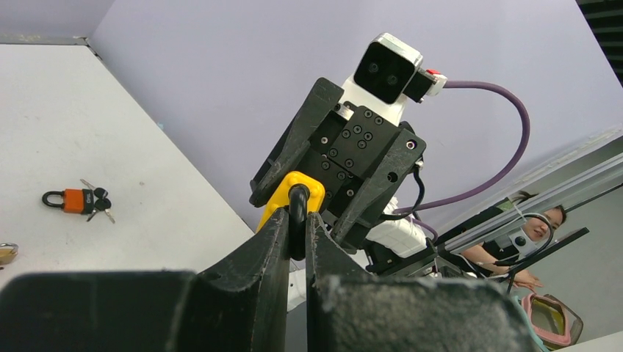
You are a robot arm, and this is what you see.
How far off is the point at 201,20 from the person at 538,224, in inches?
Approximately 37 inches

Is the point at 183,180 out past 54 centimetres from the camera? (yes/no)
Yes

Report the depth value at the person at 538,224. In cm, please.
Approximately 73 centimetres

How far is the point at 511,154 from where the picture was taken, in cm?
Approximately 80 centimetres

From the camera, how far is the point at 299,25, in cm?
Approximately 74 centimetres

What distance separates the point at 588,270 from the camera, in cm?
Approximately 231 centimetres

